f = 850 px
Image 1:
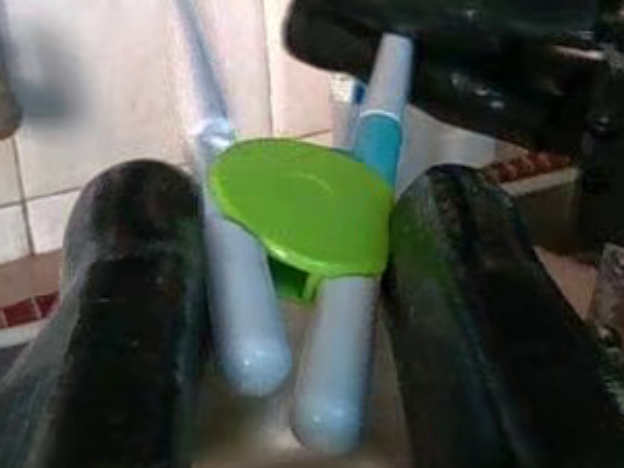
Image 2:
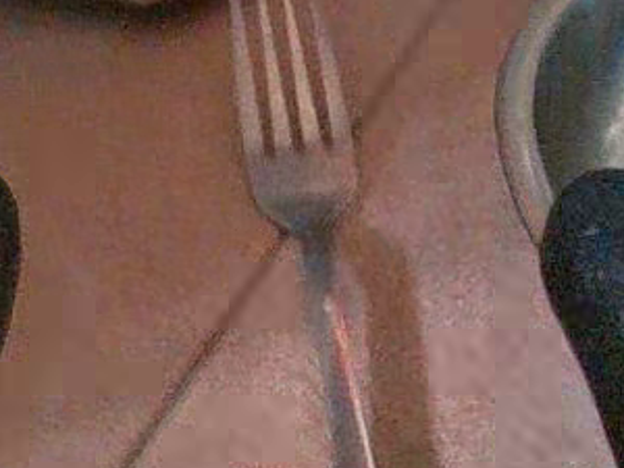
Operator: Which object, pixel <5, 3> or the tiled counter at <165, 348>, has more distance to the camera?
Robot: Pixel <5, 3>.
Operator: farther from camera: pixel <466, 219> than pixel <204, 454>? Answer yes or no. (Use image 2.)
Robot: Yes.
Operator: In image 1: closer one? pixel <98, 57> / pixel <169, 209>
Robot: Pixel <169, 209>.
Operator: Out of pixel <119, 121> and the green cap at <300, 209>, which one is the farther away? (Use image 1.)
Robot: Pixel <119, 121>.
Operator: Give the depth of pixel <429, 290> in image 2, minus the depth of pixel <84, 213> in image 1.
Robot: 0.062 metres.
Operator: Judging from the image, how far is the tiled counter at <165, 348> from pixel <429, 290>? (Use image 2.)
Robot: 0.049 metres.
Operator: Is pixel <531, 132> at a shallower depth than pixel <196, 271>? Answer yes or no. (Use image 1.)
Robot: No.
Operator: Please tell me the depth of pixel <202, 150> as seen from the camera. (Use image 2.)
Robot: 0.191 metres.
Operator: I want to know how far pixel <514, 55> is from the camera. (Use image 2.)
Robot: 0.170 metres.
